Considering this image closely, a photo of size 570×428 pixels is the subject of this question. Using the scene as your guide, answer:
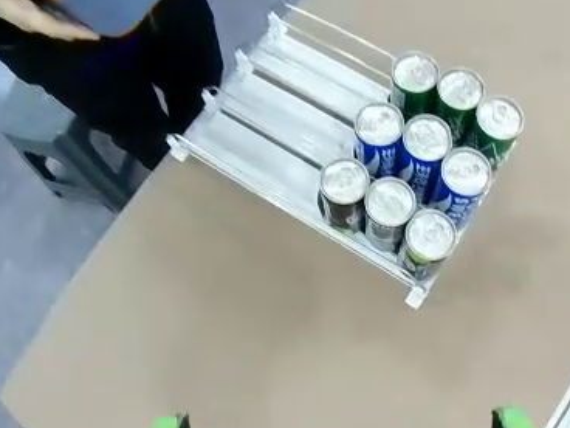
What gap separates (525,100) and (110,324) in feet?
2.063

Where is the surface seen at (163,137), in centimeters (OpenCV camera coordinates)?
(-26.0, -16.3, 116.1)

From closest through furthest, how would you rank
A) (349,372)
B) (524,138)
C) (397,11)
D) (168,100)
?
(349,372) < (524,138) < (397,11) < (168,100)

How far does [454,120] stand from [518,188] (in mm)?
158

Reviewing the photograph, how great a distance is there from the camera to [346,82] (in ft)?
2.420

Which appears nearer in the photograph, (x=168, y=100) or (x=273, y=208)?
(x=273, y=208)

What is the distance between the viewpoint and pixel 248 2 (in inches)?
76.90

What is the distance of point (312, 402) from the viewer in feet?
2.047

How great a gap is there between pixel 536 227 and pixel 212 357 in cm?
43.4

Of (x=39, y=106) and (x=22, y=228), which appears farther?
(x=22, y=228)

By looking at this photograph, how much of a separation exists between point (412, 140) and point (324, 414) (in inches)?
12.85

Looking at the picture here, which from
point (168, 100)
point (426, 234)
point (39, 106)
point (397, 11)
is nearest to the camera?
point (426, 234)

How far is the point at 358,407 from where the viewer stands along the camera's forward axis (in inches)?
24.22

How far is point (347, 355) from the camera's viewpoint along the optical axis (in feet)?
2.084

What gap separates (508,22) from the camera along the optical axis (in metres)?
0.745

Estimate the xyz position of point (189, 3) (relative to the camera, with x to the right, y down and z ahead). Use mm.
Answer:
(-175, -373, 939)

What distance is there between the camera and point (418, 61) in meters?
0.585

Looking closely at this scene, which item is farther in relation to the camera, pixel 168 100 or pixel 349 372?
pixel 168 100

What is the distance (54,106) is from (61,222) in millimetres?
495

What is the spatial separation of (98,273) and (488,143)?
509mm

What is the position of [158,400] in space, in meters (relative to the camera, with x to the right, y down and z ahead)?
(-0.159, 0.226, 0.646)

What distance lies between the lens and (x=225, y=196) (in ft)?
2.348

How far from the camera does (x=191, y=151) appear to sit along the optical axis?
2.420ft
